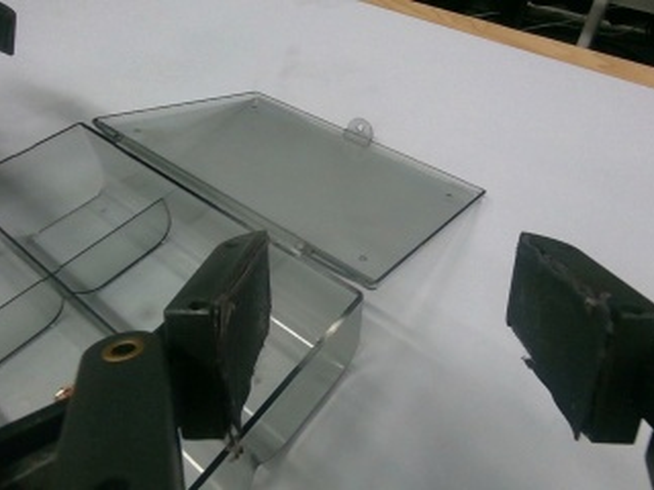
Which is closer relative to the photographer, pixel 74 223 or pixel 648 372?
pixel 648 372

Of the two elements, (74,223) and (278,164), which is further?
(278,164)

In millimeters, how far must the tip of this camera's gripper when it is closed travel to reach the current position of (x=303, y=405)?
74

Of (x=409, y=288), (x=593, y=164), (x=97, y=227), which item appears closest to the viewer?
(x=409, y=288)

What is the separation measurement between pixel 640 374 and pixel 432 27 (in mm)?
415

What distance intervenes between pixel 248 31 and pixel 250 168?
0.198 meters

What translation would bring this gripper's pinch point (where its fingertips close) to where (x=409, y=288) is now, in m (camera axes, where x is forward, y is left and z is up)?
(0.101, -0.026, -0.015)

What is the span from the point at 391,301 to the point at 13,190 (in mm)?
191

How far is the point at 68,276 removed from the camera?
206 mm

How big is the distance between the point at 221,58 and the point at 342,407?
310 millimetres

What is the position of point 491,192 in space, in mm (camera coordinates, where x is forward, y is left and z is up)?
(256, -97, 31)

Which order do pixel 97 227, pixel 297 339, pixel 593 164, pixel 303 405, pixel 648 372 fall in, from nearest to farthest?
pixel 648 372 → pixel 303 405 → pixel 297 339 → pixel 97 227 → pixel 593 164

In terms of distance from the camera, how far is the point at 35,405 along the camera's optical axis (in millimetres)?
180

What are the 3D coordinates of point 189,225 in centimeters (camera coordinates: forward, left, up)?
(22.0, 6.7, 0.9)

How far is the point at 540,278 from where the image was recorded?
7.8 centimetres

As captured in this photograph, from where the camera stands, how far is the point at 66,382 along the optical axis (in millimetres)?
186

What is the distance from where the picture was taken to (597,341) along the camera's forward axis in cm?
6.2

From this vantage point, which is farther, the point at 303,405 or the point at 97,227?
the point at 97,227

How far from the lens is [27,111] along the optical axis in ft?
1.066

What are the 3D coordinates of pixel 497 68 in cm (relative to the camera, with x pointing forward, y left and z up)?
(35.4, -13.9, 14.4)

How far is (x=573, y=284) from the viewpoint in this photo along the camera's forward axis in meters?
0.069

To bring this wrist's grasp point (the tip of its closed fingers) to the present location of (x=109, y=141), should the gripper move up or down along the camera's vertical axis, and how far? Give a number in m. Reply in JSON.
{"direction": "up", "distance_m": 0.057}

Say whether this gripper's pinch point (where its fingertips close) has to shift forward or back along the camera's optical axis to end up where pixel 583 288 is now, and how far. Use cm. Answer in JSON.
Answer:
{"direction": "back", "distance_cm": 4.5}

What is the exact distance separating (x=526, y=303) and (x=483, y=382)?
0.112 meters

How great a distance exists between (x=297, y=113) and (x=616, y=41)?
1.984 meters

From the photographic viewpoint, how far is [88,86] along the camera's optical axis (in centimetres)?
34.7

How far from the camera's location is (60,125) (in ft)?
1.025
